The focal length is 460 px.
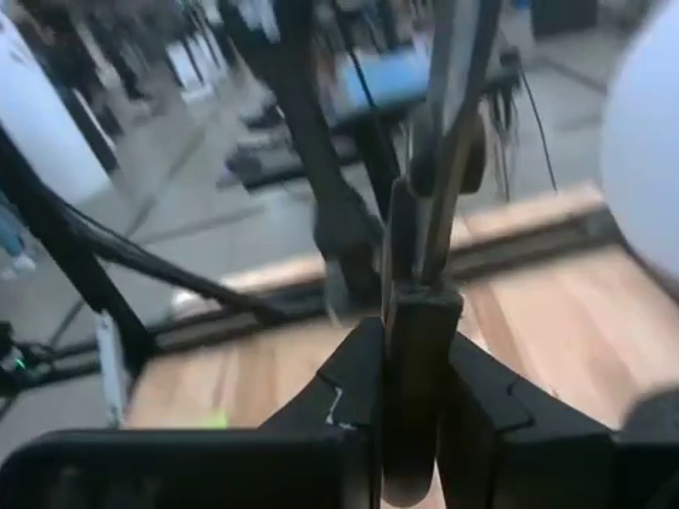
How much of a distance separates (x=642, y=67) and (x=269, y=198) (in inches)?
121.98

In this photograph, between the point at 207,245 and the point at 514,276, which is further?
the point at 207,245

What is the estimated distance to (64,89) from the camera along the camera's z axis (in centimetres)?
420.5

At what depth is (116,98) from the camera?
4679 mm

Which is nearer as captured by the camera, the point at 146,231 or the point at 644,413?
the point at 644,413

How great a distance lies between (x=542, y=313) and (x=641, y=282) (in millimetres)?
132

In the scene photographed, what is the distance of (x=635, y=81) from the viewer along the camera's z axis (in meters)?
0.239

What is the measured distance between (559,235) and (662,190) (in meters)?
0.470

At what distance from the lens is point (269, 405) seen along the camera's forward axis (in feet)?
1.913

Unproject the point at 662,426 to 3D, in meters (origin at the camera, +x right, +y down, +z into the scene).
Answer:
(0.286, 0.152, 0.390)

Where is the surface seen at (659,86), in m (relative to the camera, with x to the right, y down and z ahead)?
(0.164, -0.086, 0.226)

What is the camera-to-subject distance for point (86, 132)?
4.390 m

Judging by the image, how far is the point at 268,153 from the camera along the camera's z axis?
1172 millimetres

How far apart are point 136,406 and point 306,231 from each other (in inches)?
82.45

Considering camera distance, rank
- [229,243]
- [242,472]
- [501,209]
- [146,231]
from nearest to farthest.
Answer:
[242,472] → [501,209] → [229,243] → [146,231]

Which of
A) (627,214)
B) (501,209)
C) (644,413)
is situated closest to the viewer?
(627,214)

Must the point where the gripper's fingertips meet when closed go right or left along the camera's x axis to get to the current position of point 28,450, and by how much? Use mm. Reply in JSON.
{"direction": "left", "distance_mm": 39}

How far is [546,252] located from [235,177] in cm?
74.3

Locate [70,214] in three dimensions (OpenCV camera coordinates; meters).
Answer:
(-0.347, -0.052, 0.602)

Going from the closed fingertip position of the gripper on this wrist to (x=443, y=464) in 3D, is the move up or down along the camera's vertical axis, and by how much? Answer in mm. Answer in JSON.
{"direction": "down", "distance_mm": 19}

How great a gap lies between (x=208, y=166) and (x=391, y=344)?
170.41 inches

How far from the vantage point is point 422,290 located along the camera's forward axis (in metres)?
0.080

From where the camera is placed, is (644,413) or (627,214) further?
(644,413)

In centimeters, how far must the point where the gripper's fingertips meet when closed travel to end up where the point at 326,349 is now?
53.9

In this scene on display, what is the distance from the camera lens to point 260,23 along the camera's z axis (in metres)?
0.445

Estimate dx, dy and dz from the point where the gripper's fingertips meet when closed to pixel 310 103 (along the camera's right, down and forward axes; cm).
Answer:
(-4.6, -18.1, 38.6)

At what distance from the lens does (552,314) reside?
0.566m
